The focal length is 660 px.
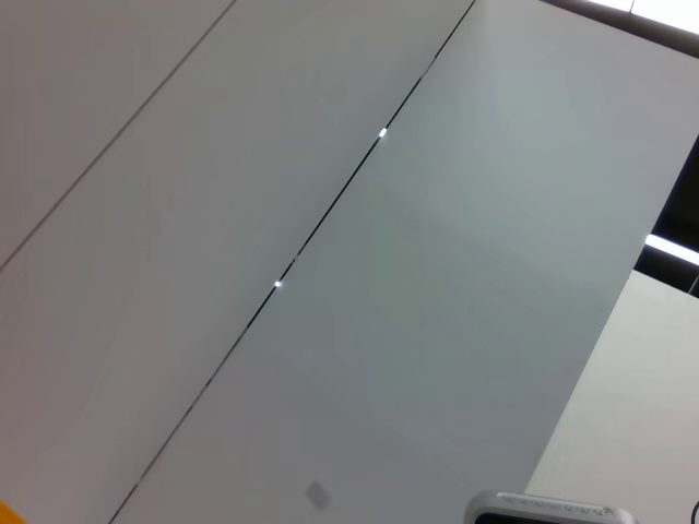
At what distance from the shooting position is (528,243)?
89.1 centimetres

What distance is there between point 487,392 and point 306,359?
22.8cm

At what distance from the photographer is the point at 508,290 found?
0.86 m

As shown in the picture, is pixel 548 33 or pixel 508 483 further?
pixel 548 33

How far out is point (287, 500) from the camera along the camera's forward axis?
0.78 metres

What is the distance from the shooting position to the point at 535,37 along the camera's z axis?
3.397ft

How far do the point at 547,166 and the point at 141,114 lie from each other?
1.968ft

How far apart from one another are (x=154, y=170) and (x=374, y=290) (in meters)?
0.38

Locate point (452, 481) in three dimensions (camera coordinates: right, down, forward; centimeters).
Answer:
(12.8, 25.2, 77.3)

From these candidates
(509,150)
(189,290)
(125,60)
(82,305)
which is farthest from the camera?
(509,150)

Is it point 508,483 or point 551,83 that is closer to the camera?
point 508,483

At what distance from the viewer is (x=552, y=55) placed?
101.8 cm

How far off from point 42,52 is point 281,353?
1.650 feet

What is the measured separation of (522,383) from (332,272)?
282 millimetres

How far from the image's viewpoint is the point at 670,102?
96.5 centimetres

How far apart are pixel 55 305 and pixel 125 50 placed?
21.4cm

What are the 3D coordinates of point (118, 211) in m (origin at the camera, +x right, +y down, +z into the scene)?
(-0.190, -0.045, 0.568)

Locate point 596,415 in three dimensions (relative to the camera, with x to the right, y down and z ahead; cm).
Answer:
(82.2, 48.8, 216.5)

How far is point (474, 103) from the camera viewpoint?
3.263 ft

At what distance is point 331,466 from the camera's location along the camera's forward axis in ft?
2.59

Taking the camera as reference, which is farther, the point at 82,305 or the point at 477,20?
the point at 477,20

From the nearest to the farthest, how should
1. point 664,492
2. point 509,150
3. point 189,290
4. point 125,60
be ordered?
1. point 125,60
2. point 189,290
3. point 509,150
4. point 664,492

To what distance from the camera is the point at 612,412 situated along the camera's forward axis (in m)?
2.17
